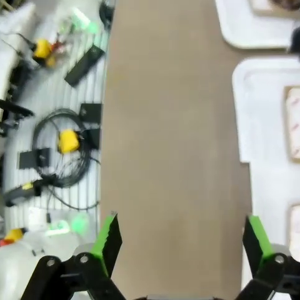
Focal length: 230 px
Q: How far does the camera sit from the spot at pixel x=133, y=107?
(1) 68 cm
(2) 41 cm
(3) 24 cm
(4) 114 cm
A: 2
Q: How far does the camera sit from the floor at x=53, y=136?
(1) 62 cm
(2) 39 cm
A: 1
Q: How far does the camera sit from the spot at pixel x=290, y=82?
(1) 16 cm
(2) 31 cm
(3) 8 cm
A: 2
